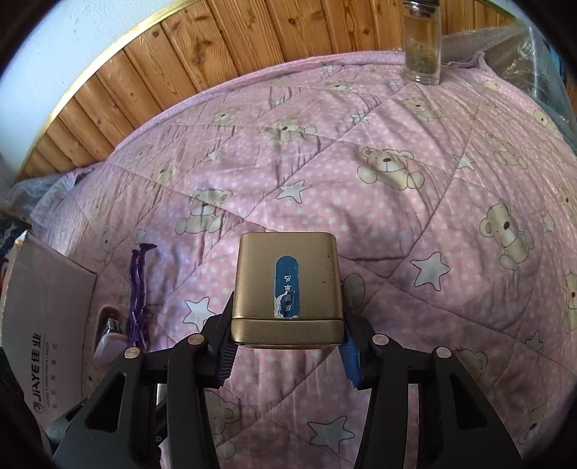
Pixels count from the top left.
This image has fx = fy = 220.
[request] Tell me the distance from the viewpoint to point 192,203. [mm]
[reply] Approximately 218 mm
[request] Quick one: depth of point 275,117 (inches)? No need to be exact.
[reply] Approximately 10 in
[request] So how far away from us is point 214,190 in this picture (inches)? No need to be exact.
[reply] Approximately 9 in
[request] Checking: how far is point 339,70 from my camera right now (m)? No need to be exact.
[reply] Approximately 0.30 m
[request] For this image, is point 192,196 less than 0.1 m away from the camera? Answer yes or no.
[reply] No
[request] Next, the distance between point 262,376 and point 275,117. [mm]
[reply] Approximately 280 mm
